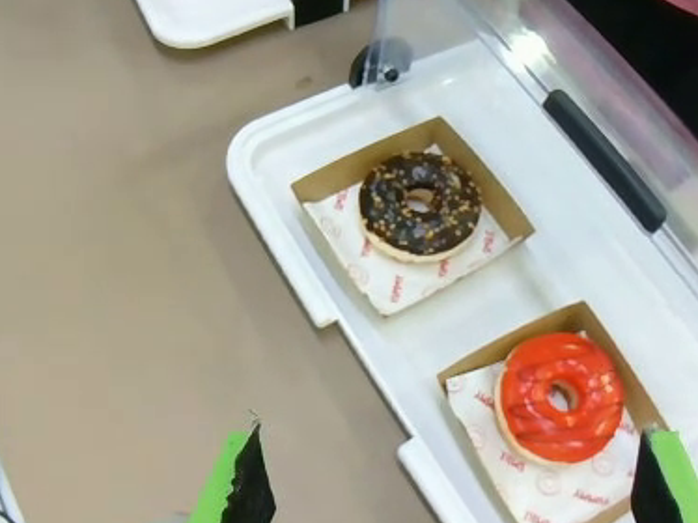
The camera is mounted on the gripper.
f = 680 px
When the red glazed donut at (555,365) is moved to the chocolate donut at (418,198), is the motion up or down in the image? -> up
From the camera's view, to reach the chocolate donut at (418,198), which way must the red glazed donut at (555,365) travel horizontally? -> left
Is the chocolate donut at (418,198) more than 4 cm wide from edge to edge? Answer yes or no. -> yes
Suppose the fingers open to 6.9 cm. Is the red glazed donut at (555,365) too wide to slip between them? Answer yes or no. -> yes
